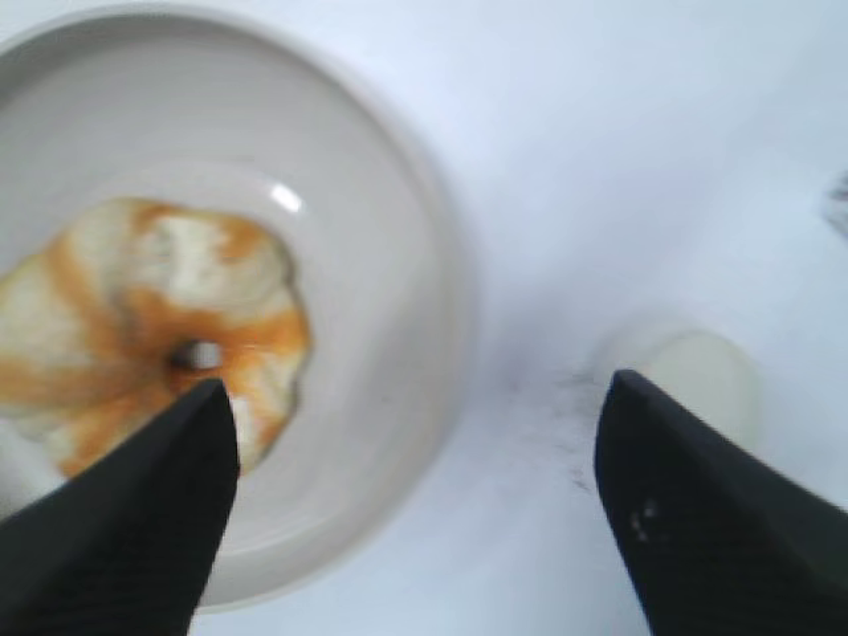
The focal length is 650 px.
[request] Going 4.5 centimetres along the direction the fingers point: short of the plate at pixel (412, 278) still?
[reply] yes
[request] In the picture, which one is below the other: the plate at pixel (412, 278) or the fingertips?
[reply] the fingertips
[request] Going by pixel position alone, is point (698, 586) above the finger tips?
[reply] no
